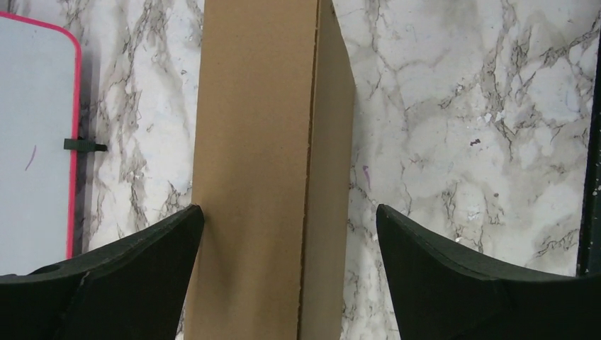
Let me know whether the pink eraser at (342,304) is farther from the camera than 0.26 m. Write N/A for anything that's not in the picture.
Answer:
N/A
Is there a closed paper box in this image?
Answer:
yes
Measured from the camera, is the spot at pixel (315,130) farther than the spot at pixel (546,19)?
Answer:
no
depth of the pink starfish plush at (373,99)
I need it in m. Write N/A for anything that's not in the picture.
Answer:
N/A
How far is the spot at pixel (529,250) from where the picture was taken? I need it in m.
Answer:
0.280 m or so.
